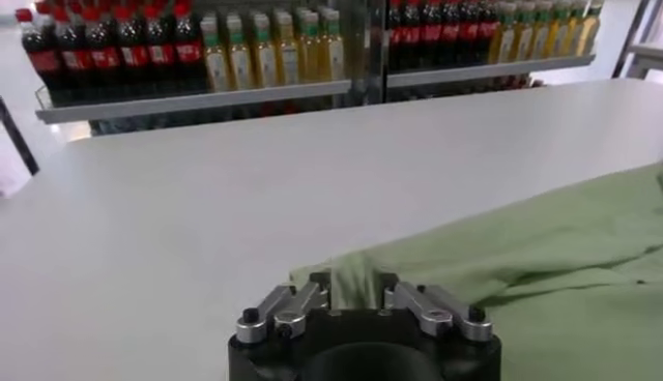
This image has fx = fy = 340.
**Question:** The spot at pixel (443, 163) and the green shirt seen at (540, 248): which of them is farther from the lens?
**Answer:** The spot at pixel (443, 163) is the more distant one.

**Question:** For the log: distance between the spot at pixel (598, 22) and the green shirt seen at (540, 248)?
**Answer:** Straight line: 1407 millimeters.

**Question:** Tell me the distance from the viewpoint to the spot at pixel (197, 199).
**Answer:** Maybe 404 millimeters.

**Question:** How far does the camera sit from the spot at pixel (387, 30)?
**Answer:** I'd say 953 millimeters.

